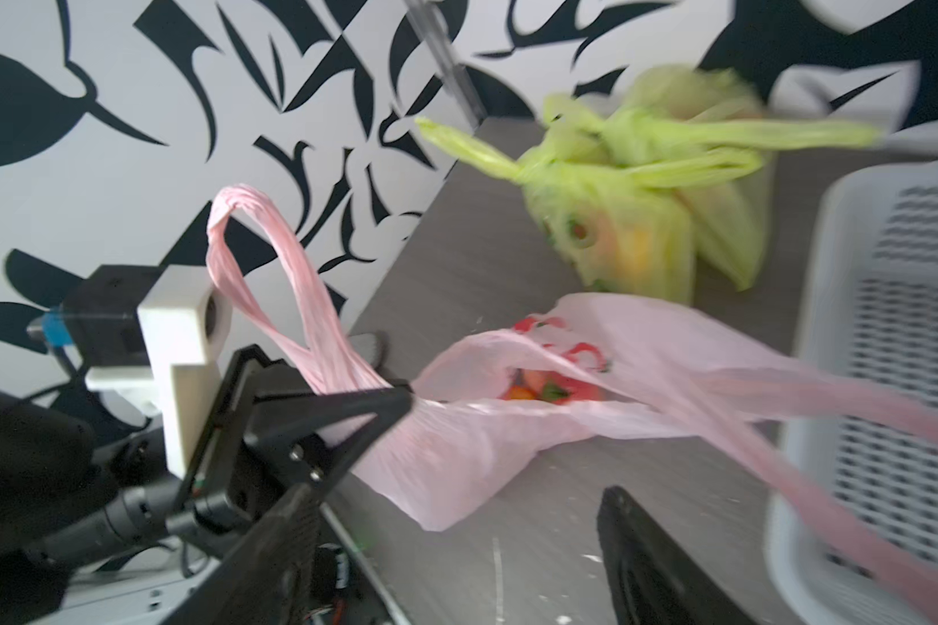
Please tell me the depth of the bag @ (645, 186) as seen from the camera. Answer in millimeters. approximately 381 millimeters
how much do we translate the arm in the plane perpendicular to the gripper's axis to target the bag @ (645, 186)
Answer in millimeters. 174 millimeters to the right / 1 millimeter up
